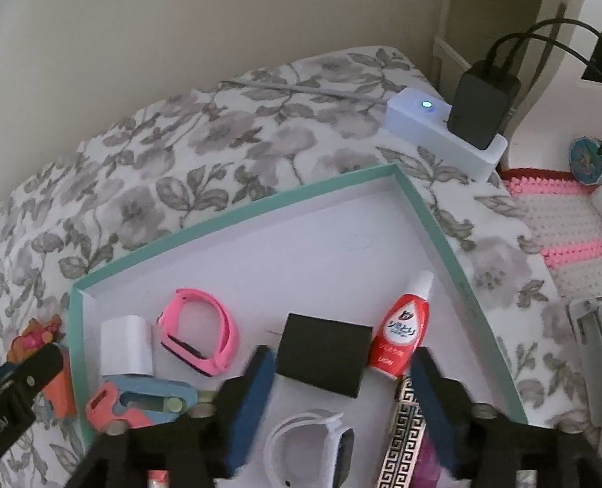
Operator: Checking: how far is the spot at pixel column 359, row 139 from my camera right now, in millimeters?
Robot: 276 millimeters
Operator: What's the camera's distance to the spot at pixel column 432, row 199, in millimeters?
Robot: 236 millimeters
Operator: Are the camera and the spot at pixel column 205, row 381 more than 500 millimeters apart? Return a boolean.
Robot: false
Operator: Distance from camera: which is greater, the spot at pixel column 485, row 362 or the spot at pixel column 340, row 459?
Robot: the spot at pixel column 485, row 362
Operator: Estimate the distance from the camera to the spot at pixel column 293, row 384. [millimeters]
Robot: 181 millimeters
